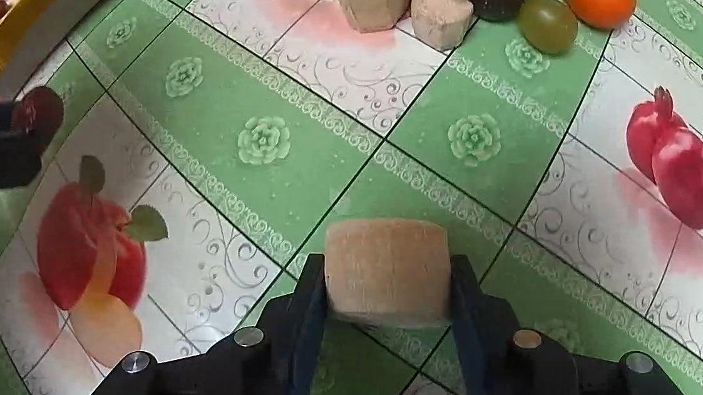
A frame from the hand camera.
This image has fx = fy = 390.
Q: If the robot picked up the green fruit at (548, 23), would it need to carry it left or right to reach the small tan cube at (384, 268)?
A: left
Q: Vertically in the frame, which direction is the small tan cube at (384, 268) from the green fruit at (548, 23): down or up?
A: down
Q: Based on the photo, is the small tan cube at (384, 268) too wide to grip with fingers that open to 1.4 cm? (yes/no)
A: yes
